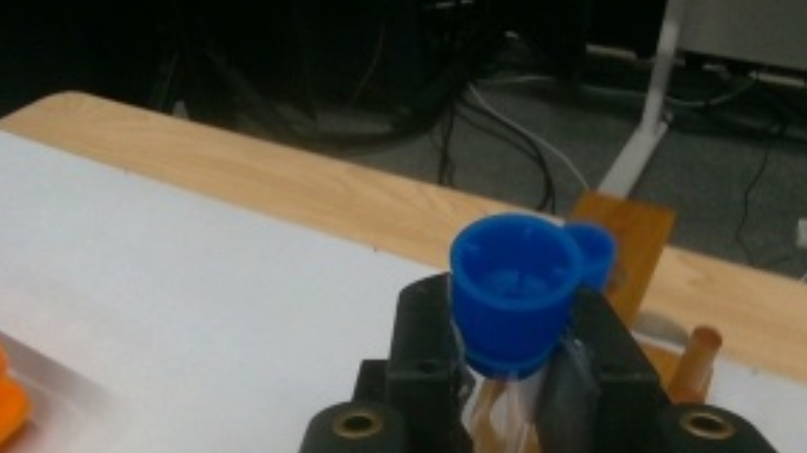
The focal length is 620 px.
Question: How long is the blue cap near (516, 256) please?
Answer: 0.8 inches

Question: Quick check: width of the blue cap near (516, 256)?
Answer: 0.6 inches

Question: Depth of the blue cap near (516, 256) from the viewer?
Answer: 3.2 inches

